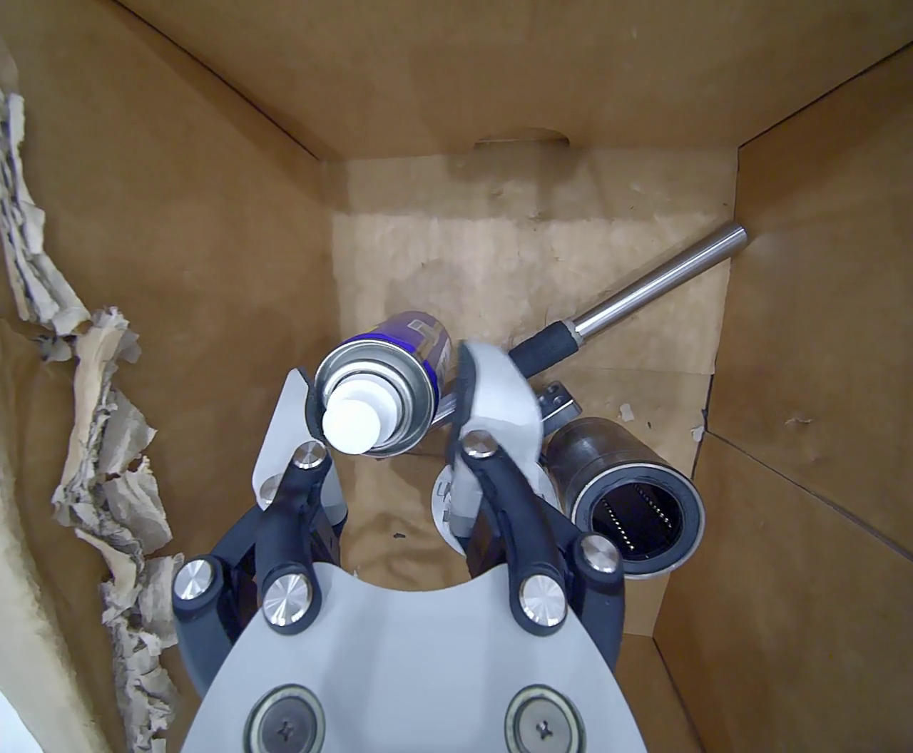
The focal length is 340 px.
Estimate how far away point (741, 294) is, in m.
0.16
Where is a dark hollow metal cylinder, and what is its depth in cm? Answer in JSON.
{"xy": [585, 461], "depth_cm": 15.2}
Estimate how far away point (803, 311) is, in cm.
13.0
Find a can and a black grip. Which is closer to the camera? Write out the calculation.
Can: at (379, 385), depth ~ 10.2 cm
Black grip: at (550, 346), depth ~ 18.0 cm
Depths: 10.2 < 18.0
Closer: can
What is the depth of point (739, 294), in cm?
16.2
